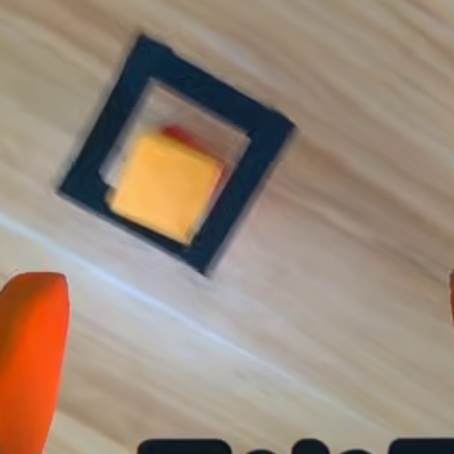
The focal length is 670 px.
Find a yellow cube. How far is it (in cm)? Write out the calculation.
Position in the image: (169, 179)
Opposite edges: (122, 165), (208, 203)
Size in the image = sqrt((208 - 122)^2 + (203 - 165)^2) = 94 px
Actual size ≈ 4.2 cm
Depth = focal length * actual size / size in the image = 670 * 4.2 / 94 = 29.9 cm
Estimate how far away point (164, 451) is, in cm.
8.2
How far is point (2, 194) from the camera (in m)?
0.387
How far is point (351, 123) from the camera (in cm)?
37.8
